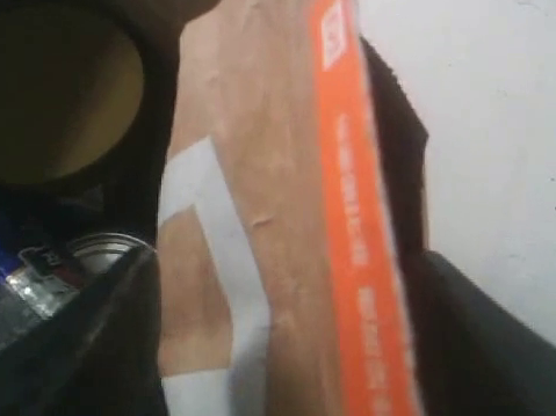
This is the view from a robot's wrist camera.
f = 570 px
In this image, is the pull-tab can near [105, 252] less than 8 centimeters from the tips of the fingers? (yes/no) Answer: no
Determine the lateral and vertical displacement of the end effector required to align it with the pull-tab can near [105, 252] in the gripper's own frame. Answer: 8.2 centimeters left; 7.3 centimeters down
